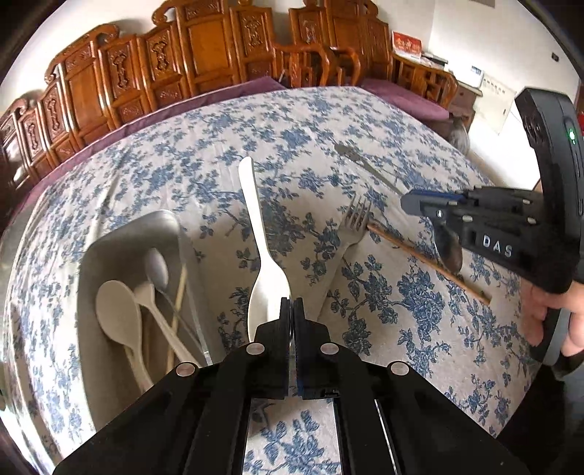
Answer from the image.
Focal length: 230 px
Query: What depth would a depth sensor at the camera report for the metal fork at column 349, row 234?
Result: 23 cm
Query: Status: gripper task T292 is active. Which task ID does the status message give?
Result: The task ID is T292.
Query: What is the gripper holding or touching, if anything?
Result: A white utensil
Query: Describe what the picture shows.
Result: A black gripper reaches over a table with a floral cloth, where utensils lie loose and in a grey container, while a person's hand is near another black gripper on the right.
Query: What's nearer the camera in this picture, the tablecloth at column 219, row 154 or the spot at column 288, row 322?
Result: The spot at column 288, row 322
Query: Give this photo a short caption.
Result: Robot gripper sorting utensils at a table
Query: So how far is the white plastic spoon at column 261, row 252 from the grey utensil tray at column 120, row 234?
Result: 15 cm
